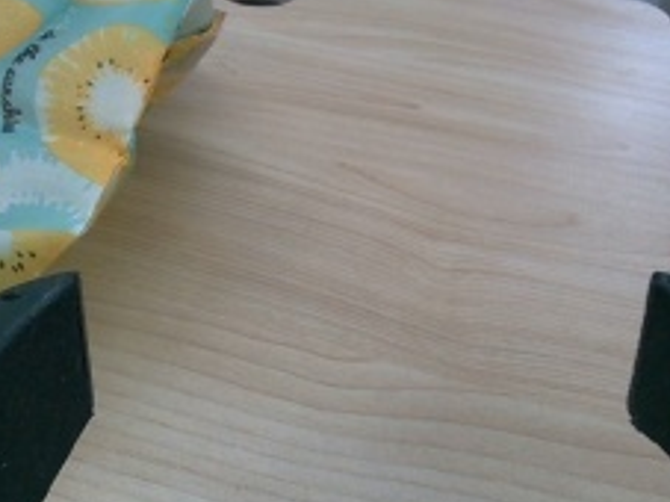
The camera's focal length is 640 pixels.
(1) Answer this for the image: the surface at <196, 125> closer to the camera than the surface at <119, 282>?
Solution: no
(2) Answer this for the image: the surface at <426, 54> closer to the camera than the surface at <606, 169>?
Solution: no
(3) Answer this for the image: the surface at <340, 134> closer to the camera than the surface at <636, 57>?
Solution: yes
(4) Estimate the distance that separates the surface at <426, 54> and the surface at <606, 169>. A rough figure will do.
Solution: ~12 cm
